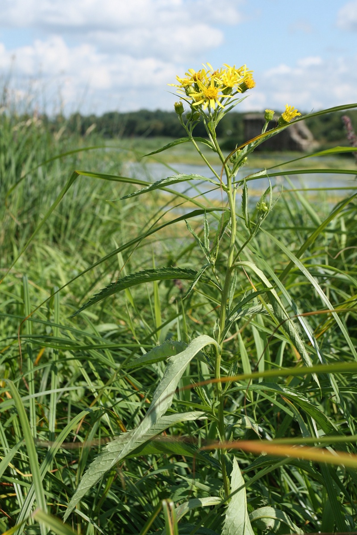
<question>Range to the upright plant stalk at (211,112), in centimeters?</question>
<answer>78.4 cm</answer>
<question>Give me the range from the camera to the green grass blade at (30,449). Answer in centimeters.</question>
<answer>69.4 cm</answer>
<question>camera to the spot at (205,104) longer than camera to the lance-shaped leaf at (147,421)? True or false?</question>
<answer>true</answer>
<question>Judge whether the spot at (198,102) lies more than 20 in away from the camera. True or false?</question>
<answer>true</answer>
